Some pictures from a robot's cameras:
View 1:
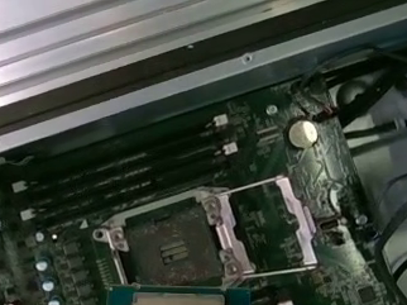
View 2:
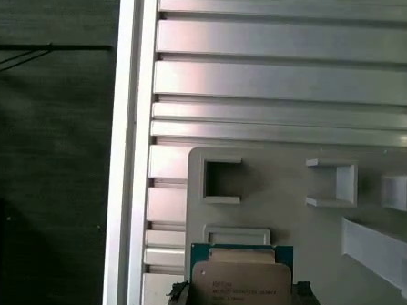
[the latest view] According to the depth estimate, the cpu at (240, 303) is 15.2cm from the camera.
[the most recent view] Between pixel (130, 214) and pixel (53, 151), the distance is 97.5cm.
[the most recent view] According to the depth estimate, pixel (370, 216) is 31.9cm from the camera.
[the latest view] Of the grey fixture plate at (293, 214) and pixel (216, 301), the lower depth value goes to pixel (216, 301).
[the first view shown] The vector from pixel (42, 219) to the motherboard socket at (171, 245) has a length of 9.4cm.
